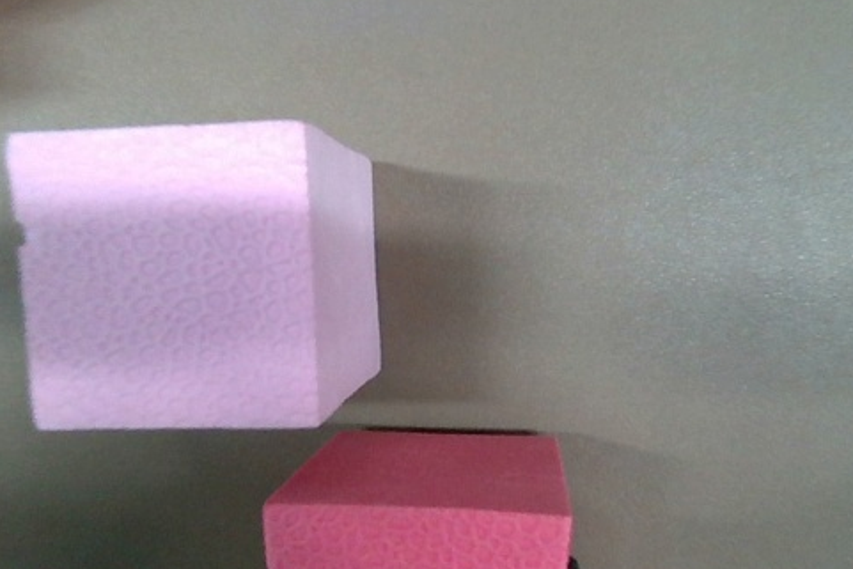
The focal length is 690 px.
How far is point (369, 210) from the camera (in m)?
0.184
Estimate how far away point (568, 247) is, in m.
0.190
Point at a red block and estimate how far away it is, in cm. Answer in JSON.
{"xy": [417, 566], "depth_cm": 12.9}
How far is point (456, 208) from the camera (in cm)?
19.1
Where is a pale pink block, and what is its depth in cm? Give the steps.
Position in the image: (190, 273)
Endpoints: (187, 126), (202, 427)
Apparent span = √((202 - 187)² + (427 - 126)²) = 301 px
Physical span ≈ 5.6 cm
Distance = focal length · physical span / apparent span = 690 · 5.6 / 301 = 12.8 cm
